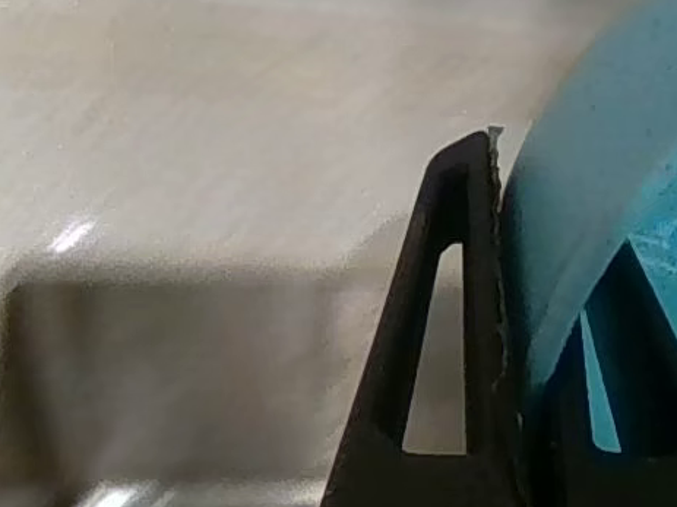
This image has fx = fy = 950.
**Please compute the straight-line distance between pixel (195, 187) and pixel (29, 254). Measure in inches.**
~2.7 inches.

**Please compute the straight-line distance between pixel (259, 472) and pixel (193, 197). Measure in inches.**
~7.7 inches.

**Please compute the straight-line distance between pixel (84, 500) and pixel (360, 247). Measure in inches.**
~9.2 inches.

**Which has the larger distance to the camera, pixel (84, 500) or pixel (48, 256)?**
Pixel (84, 500).

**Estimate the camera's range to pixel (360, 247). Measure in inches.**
~15.4 inches.

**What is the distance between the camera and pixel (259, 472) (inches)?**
~20.6 inches.

